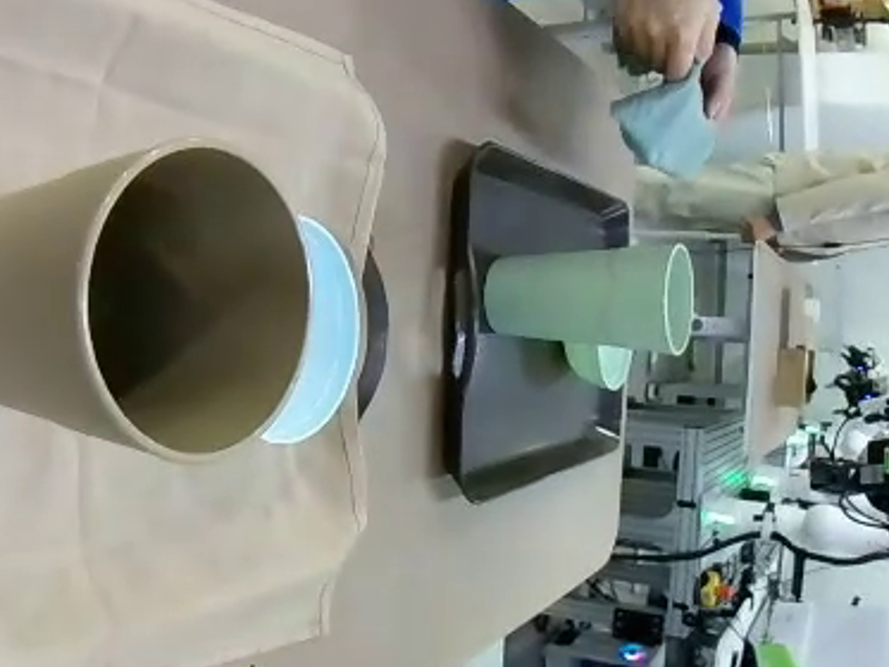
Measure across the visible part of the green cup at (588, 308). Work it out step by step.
Real span ≈ 6.9 cm
Edge pixels: (588, 253), (588, 341)
Span in pixels = 341 − 253 = 88 px
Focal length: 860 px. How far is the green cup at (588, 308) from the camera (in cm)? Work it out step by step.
Distance = focal length × real span ÷ span in pixels = 860 × 6.9 ÷ 88 = 67.4 cm
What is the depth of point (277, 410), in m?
0.249
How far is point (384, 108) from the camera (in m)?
0.578
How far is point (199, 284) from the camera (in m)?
0.278
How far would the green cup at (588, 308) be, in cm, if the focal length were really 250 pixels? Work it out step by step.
Distance = focal length × real span ÷ span in pixels = 250 × 6.9 ÷ 88 = 19.6 cm
